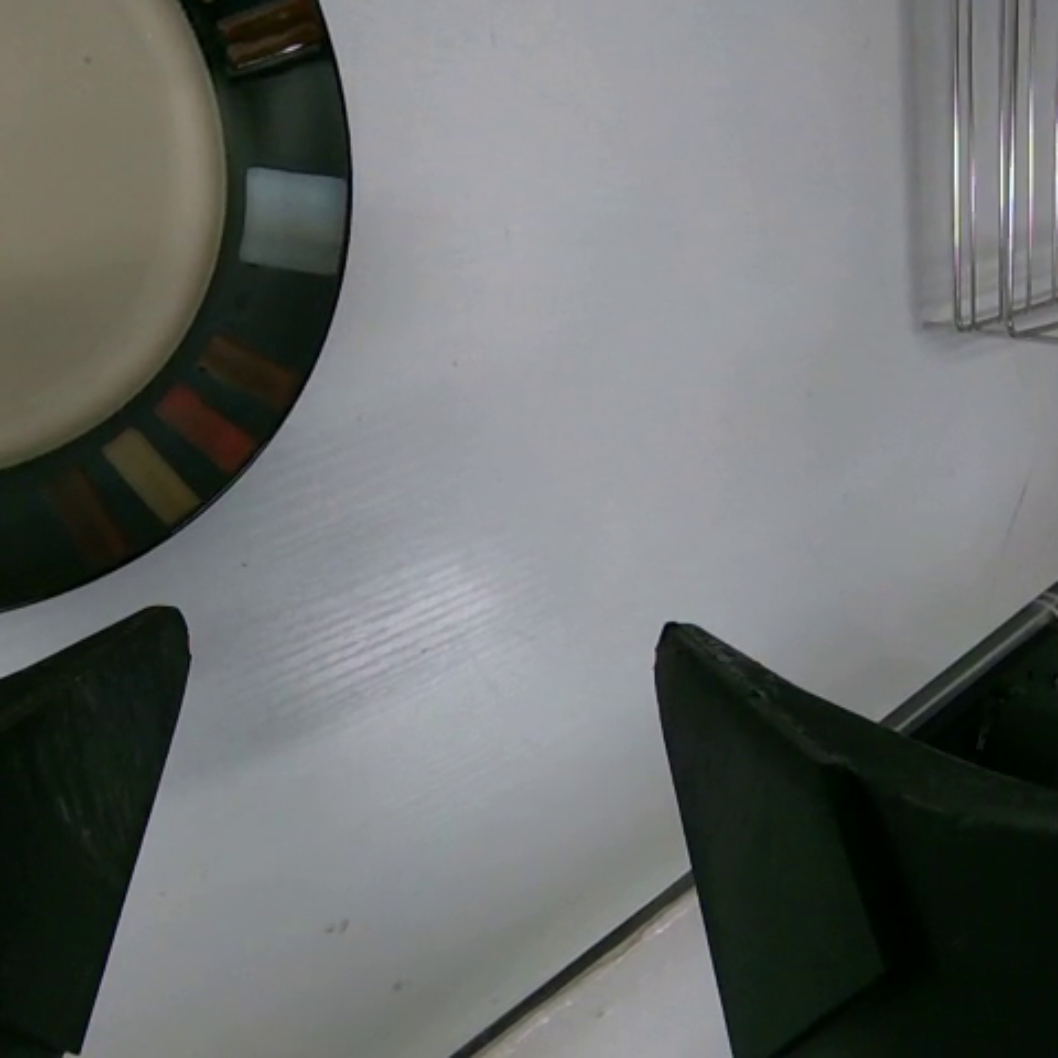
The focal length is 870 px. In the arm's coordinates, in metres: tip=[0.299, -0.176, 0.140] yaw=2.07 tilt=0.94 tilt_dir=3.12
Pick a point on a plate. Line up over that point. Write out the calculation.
Plate: at (47, 252)
Spot straight below the gripper: (195, 554)
Offset right in the picture ≈ -0.039 m
Offset up in the picture ≈ 0.079 m
Picture right, in the arm's axes = (cos(yaw), sin(yaw)) = (cos(2.07), sin(2.07)) = (-0.479, 0.878)
Picture up, in the arm's axes = (-sin(yaw), cos(yaw)) = (-0.878, -0.479)
Move = offset right × picture right + offset up × picture up = -0.039 × (-0.479, 0.878) + 0.079 × (-0.878, -0.479) = (-0.051, -0.072) m
New position = tip + move = (0.299, -0.176) + (-0.051, -0.072) = (0.248, -0.248) m
Length of the move = √((-0.051)² + (-0.072)²) = 0.088 m
Lined up before moving (within 0.02 m)? 0.088 ≥ 0.02, so no
